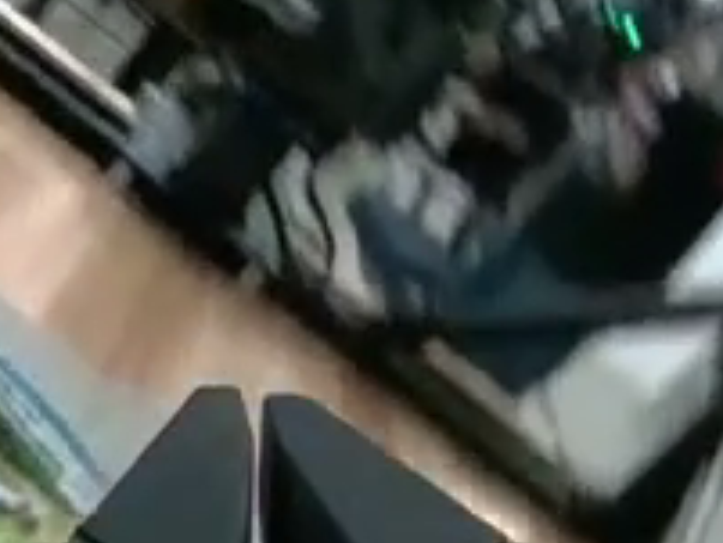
distance from camera to the point at 490,19? Tell me briefly.

Looks like 0.607 m.

For this image, determine the depth of the point at 411,418. Tell me briefly.

0.828 m, roughly.

Range to the point at 253,408? Tell me briefly.

Close to 0.631 m.

Could you check if the point at 357,372 is closer to the camera than 1 m? Return a boolean.

true

